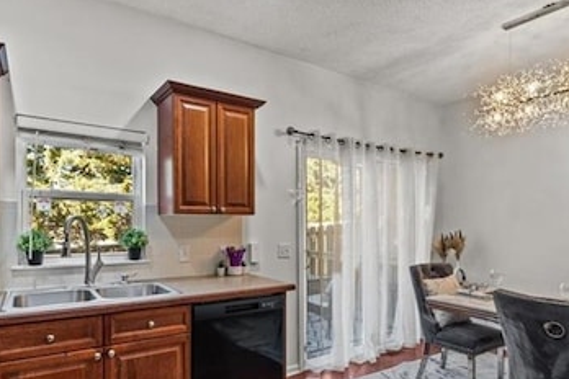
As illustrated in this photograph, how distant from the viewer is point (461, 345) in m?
2.90

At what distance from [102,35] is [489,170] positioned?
3972mm

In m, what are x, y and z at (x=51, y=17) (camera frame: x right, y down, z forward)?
(-1.46, -1.06, 2.49)

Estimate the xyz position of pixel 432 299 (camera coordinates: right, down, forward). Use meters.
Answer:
(1.06, 0.81, 2.90)

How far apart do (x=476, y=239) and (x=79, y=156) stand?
4.10 metres

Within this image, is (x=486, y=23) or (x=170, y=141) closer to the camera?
(x=170, y=141)

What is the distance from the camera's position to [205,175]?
2.65 metres

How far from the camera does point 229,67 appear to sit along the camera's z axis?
3228 millimetres

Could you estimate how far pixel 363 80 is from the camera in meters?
4.20

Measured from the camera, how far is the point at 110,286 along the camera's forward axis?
2383 mm

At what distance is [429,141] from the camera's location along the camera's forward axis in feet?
15.8

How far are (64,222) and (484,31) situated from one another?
332 cm

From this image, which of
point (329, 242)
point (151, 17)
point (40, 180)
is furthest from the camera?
point (329, 242)

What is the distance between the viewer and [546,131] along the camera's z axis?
4.09 metres

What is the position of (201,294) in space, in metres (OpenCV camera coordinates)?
(-0.47, 0.60, 2.16)

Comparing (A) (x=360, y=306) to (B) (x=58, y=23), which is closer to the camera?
(B) (x=58, y=23)

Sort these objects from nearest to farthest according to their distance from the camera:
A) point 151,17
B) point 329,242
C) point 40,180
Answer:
point 40,180
point 151,17
point 329,242

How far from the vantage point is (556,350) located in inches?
75.3

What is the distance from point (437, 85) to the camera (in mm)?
4406

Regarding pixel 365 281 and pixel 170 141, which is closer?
pixel 170 141

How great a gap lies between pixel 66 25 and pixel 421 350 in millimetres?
4200

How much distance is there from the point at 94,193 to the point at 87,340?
3.56 feet

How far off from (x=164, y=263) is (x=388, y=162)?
8.22ft
